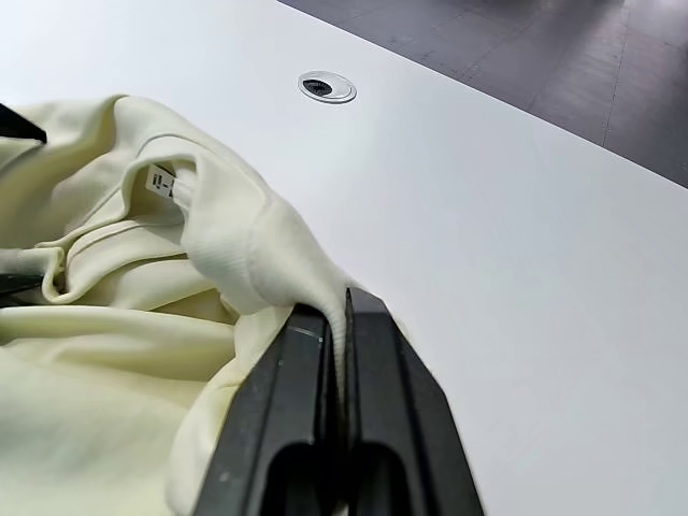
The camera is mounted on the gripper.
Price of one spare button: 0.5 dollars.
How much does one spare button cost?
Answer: One spare button costs 0.5 dollars.
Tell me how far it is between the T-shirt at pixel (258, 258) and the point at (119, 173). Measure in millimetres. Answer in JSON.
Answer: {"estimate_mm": 117}
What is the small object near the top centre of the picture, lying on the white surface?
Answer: A googly eye
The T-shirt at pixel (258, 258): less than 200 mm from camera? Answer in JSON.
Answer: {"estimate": true}
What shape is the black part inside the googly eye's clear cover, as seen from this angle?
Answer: The black part looks like a rounded oval.
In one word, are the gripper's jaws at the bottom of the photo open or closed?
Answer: Closed
